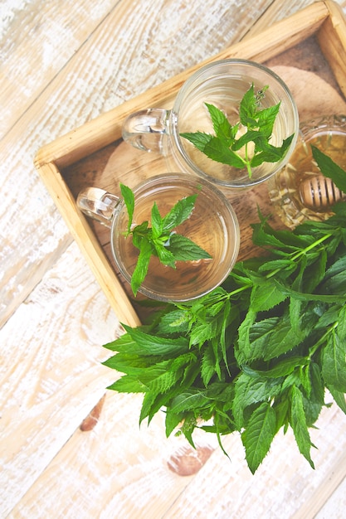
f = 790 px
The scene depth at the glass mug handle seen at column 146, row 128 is 50.9 centimeters.
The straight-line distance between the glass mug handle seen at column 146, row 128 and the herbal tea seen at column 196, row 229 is 7.4 centimeters.
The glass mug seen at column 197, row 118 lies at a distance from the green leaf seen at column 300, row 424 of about 21.3 centimeters.
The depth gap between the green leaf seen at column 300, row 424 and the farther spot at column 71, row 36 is 10.4 centimeters.
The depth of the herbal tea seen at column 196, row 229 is 52.7 centimeters.
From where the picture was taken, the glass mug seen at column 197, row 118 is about 53.3 centimeters away.
